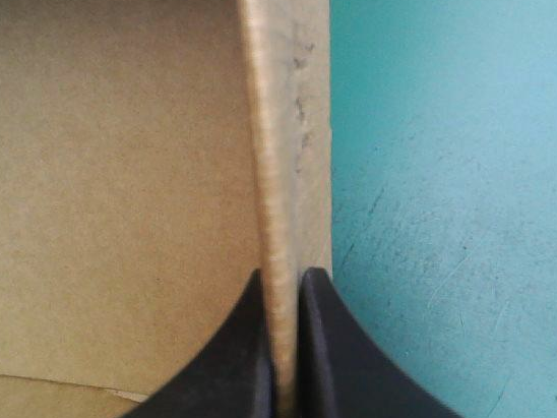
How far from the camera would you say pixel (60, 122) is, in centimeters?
18.8 cm
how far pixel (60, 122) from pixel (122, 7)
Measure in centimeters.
4.9 cm
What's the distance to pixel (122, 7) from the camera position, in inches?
6.8 in
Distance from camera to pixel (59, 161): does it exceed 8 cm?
yes
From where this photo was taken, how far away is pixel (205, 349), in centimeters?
8.6 cm
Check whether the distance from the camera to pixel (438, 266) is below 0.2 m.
no
